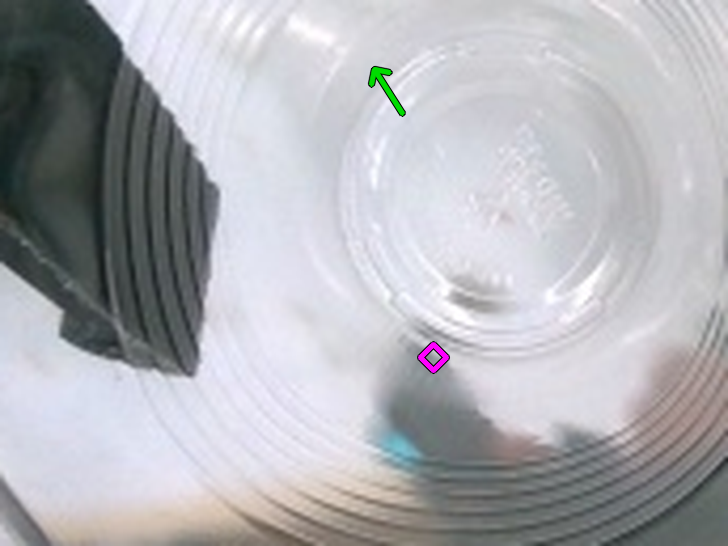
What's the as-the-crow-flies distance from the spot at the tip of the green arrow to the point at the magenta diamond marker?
0.040m
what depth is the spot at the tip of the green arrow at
0.123m
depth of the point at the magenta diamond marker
0.132m
